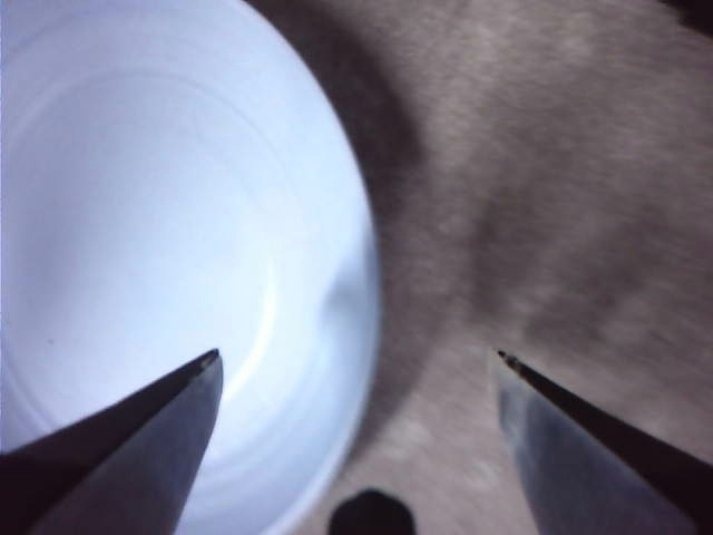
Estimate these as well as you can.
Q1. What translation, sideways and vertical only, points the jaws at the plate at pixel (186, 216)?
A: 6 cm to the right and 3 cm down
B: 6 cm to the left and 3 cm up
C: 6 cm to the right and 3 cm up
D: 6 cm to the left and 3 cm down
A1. B

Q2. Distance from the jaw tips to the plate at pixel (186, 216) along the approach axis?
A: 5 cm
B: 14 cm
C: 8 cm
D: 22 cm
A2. A

